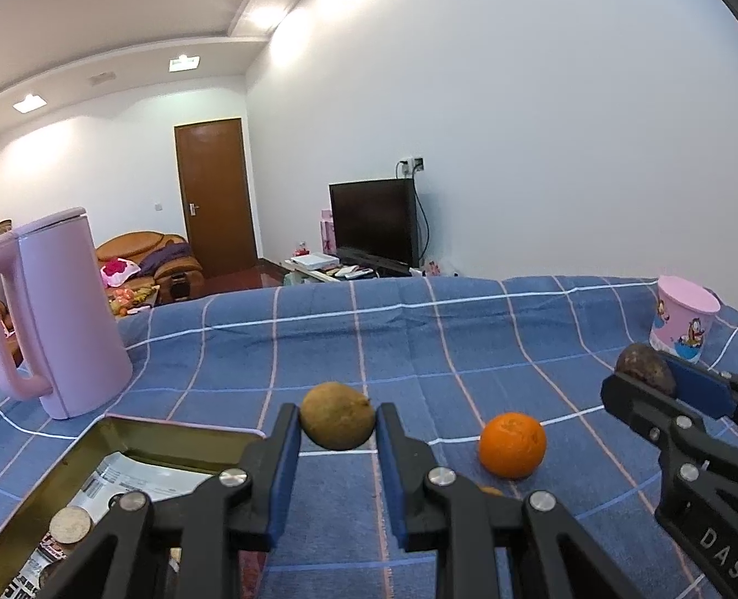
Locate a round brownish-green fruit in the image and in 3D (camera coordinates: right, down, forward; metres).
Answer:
(337, 416), at (-0.010, 0.039, 0.107)

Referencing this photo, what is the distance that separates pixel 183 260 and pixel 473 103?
286.0 cm

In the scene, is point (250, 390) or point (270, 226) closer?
point (250, 390)

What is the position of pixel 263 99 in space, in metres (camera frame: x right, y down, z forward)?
(-1.119, -2.292, 3.179)

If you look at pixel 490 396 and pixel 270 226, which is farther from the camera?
pixel 270 226

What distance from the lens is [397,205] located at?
163.0cm

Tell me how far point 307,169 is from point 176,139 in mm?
2105

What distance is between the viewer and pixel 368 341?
35.0 centimetres

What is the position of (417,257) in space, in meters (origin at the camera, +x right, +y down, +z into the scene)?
(0.239, -0.209, 1.638)

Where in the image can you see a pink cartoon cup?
(683, 318)

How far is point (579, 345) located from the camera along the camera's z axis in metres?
0.346

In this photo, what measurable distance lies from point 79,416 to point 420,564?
360 millimetres

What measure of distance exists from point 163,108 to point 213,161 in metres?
1.034

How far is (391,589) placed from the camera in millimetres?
120

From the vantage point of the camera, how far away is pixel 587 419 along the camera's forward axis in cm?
22.7

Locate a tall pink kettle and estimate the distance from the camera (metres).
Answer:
(49,316), 0.219 metres

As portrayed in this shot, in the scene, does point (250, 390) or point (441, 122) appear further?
point (441, 122)

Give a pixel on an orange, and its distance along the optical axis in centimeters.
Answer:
[511,446], 18.1 centimeters

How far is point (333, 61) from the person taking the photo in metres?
1.960

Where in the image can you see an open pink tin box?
[126, 437]

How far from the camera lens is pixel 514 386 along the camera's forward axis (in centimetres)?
28.6

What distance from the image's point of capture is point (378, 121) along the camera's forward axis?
1.791 meters
